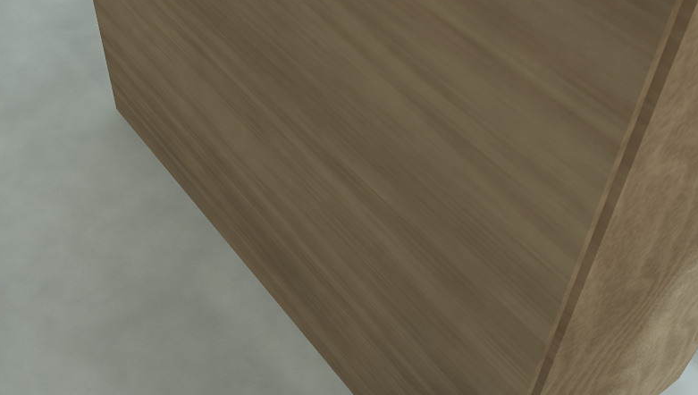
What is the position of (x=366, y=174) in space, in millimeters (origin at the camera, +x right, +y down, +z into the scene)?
(8, -10, 358)

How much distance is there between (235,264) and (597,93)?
36.8 cm

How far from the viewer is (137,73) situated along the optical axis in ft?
1.89

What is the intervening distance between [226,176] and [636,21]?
34.4cm

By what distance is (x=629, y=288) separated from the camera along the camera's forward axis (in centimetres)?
30.9

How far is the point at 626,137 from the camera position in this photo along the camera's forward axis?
0.743 feet

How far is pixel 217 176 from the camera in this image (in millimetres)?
526

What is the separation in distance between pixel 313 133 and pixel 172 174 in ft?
0.84

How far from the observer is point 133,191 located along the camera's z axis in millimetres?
600

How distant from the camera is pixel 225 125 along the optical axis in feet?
1.56

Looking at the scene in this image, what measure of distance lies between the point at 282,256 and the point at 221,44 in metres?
0.14

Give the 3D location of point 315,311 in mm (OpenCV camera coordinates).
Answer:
(-20, 68, 482)

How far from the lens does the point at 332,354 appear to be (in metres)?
0.49

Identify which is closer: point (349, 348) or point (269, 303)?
point (349, 348)

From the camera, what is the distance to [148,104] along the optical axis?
58.5 centimetres

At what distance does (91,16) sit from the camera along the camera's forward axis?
0.76m

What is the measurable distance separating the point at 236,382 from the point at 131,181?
0.20 meters

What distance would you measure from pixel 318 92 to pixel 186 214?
0.25 meters

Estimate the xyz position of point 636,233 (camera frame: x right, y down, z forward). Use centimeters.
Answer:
(9.8, 1.2, 27.4)
